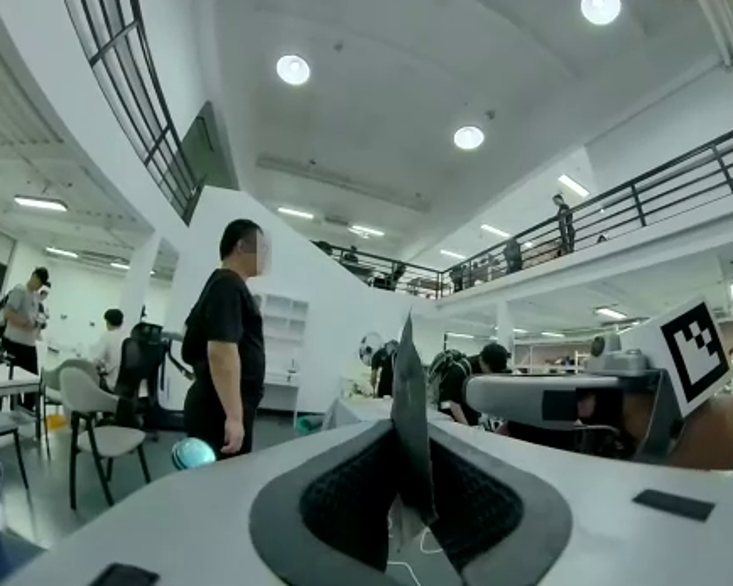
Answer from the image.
Depth reading at point (402, 255)? Reply in plain English.
The distance from the camera to point (402, 255) is 37.5 feet.
How much deeper does point (387, 107) sit in the image than point (563, 227)? Reply in plain English.
The range offset of point (387, 107) beyond point (563, 227) is 3.9 feet.
Would you say point (289, 164) or point (603, 162) is farther from the camera? Reply in plain English.
Of point (289, 164) and point (603, 162), the one farther from the camera is point (289, 164).
Please report the distance between the lens and point (269, 186). Reply in plain English.
Point (269, 186) has a depth from the camera of 29.1 feet.
How far does point (277, 176) lie from the point of view of this shot? Reply in plain English.
The camera sees point (277, 176) at a depth of 27.1 feet.
Using depth, how far is point (387, 107) from point (603, 162)? Reply in plain English.
The distance from point (387, 107) to point (603, 162) is 15.9 feet.
